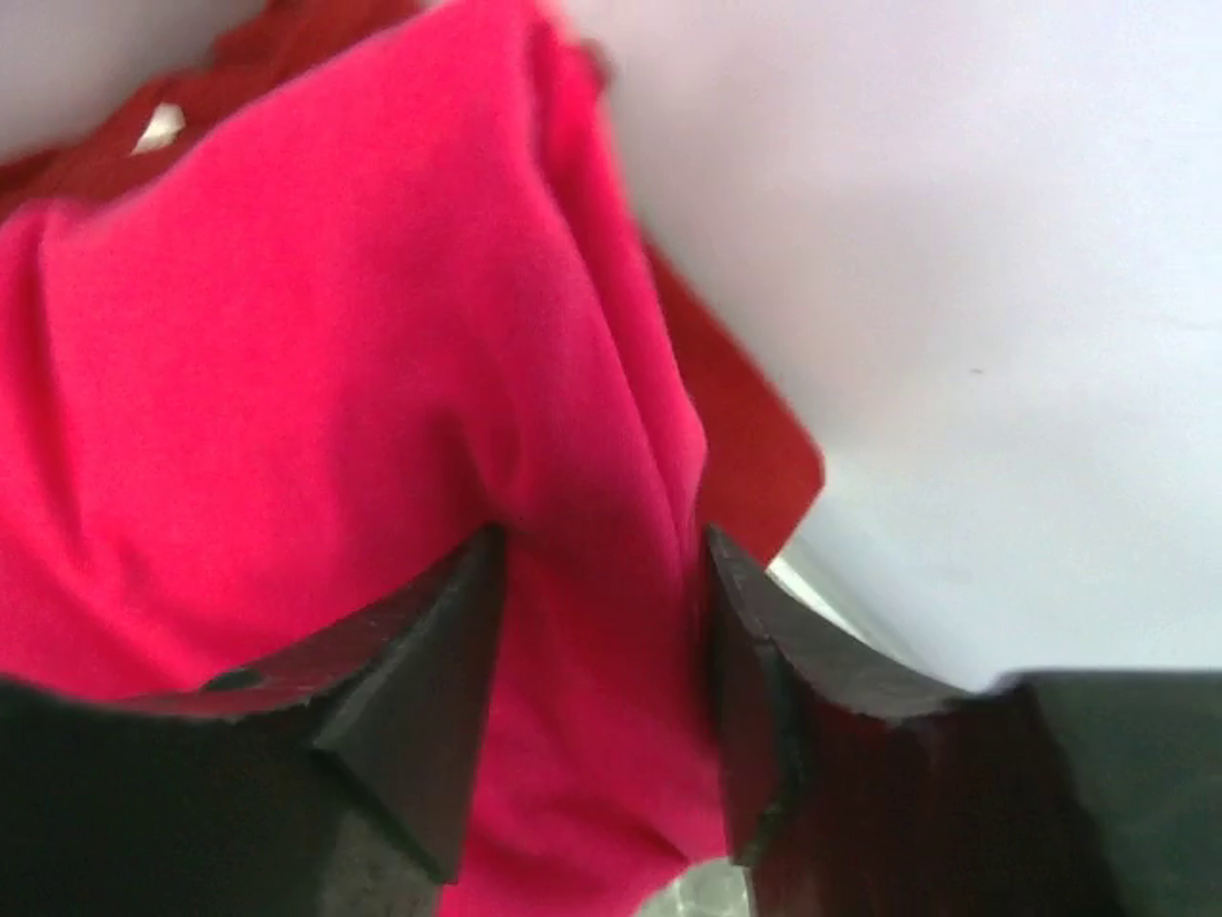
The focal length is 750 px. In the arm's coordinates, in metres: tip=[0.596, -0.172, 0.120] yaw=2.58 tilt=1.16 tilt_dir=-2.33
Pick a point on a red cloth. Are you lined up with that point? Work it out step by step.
Red cloth: pixel (367, 335)
Where the gripper would land, going straight down: (599, 548)
Offset right in the picture ≈ -0.047 m
Offset up in the picture ≈ 0.040 m
Picture right, in the arm's axes = (cos(yaw), sin(yaw)) = (cos(2.58), sin(2.58)) = (-0.846, 0.533)
Picture up, in the arm's axes = (-sin(yaw), cos(yaw)) = (-0.533, -0.846)
Move = offset right · picture right + offset up · picture up = -0.047 · (-0.846, 0.533) + 0.040 · (-0.533, -0.846) = (0.018, -0.059) m
Target = tip + move = (0.596, -0.172) + (0.018, -0.059) = (0.614, -0.231) m
Length of the move = √(0.018² + (-0.059)²) = 0.062 m
Lined up (within 0.02 m)? 0.062 ≥ 0.02, so no
